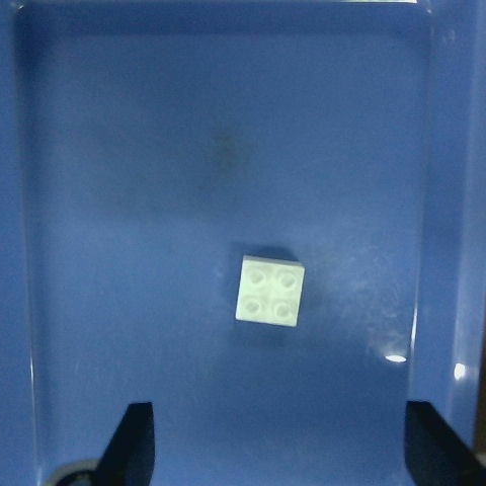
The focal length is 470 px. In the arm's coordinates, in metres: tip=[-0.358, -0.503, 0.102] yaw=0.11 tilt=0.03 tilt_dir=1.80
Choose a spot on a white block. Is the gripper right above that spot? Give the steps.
White block: pixel (270, 284)
Where the gripper would land: (269, 327)
Error right in the image ≈ 0.000 m
Error up in the image ≈ 0.029 m
Image right, in the arm's axes = (cos(yaw), sin(yaw)) = (cos(0.11), sin(0.11)) = (0.994, 0.110)
Image up, in the arm's axes = (-sin(yaw), cos(yaw)) = (-0.110, 0.994)
Move = error right × image right + error up × image up = 0.000 × (0.994, 0.110) + 0.029 × (-0.110, 0.994) = (-0.003, 0.029) m
Goal = tip + move = (-0.358, -0.503) + (-0.003, 0.029) = (-0.361, -0.474) m
Length of the move = √((-0.003)² + 0.029²) = 0.029 m
Lined up (within 0.02 m)? 0.029 ≥ 0.02, so no
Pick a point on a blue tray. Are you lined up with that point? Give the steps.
Blue tray: pixel (134, 146)
Where the gripper would land: (269, 327)
Error right in the image ≈ -0.072 m
Error up in the image ≈ 0.105 m
Image right, in the arm's axes = (cos(yaw), sin(yaw)) = (cos(0.11), sin(0.11)) = (0.994, 0.110)
Image up, in the arm's axes = (-sin(yaw), cos(yaw)) = (-0.110, 0.994)
Move = error right × image right + error up × image up = -0.072 × (0.994, 0.110) + 0.105 × (-0.110, 0.994) = (-0.083, 0.096) m
Goal = tip + move = (-0.358, -0.503) + (-0.083, 0.096) = (-0.441, -0.407) m
Length of the move = √((-0.083)² + 0.096²) = 0.127 m
Lined up (within 0.02 m)? 0.127 ≥ 0.02, so no
